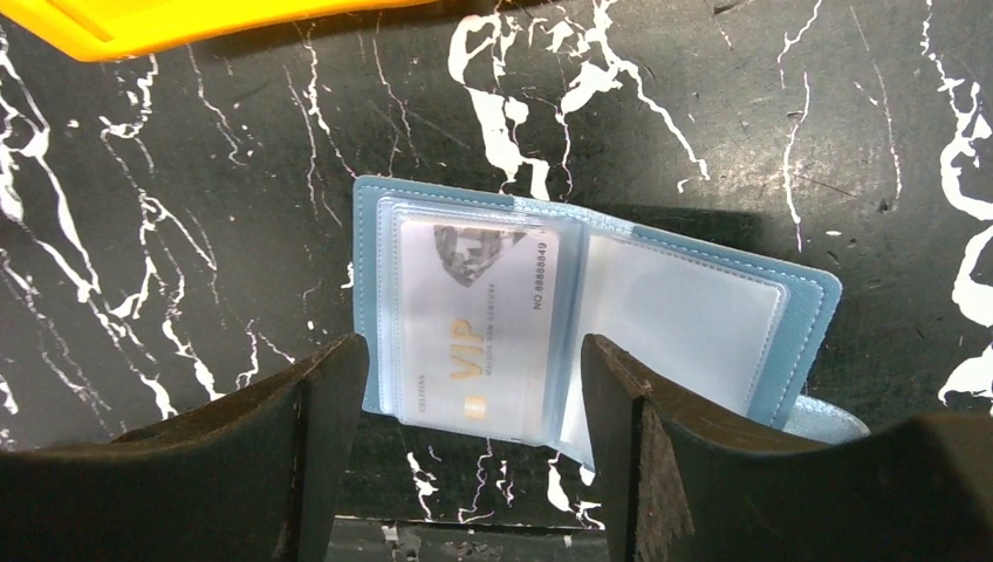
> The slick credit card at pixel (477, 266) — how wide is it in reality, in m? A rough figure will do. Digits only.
0.06
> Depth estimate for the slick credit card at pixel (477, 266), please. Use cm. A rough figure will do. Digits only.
18
